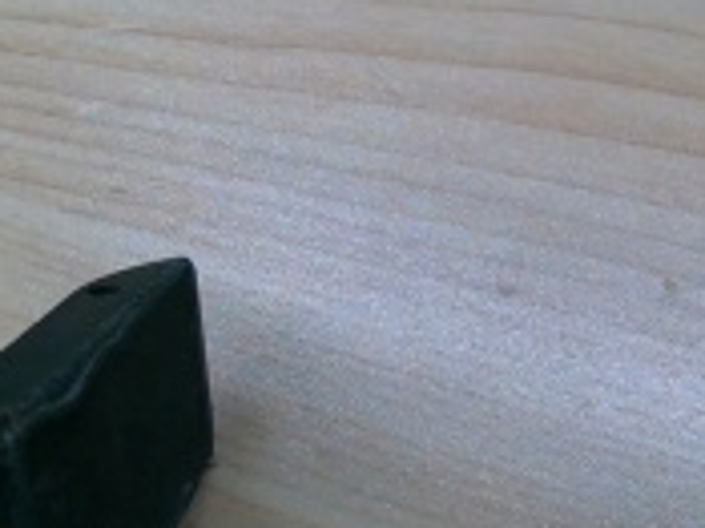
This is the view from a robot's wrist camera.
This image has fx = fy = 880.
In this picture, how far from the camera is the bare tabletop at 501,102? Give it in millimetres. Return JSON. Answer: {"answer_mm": 121}
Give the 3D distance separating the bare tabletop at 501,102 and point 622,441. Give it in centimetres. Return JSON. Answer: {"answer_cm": 5.0}
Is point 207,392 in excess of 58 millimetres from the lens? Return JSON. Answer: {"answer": true}
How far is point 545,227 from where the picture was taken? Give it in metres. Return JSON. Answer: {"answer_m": 0.111}
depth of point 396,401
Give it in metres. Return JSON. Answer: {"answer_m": 0.103}
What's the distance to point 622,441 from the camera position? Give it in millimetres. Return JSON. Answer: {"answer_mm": 97}
